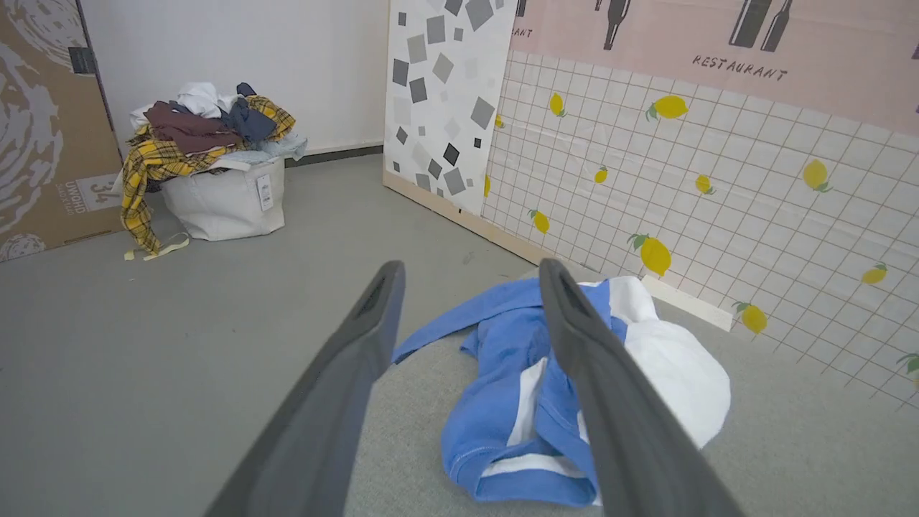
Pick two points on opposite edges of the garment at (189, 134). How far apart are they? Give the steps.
Physical span ≈ 10.8 cm
Edges: (184, 152), (196, 115)
Apparent span = √((196 − 184)² + (152 − 115)²) = 39 px
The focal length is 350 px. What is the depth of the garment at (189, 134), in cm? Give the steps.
Depth = focal length × physical span / apparent span = 350 × 10.8 / 39 = 96.9 cm
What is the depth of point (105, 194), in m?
1.068
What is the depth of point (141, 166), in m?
0.925
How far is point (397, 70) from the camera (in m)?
1.349
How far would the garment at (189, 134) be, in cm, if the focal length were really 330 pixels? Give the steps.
Depth = focal length × physical span / apparent span = 330 × 10.8 / 39 = 91.4 cm
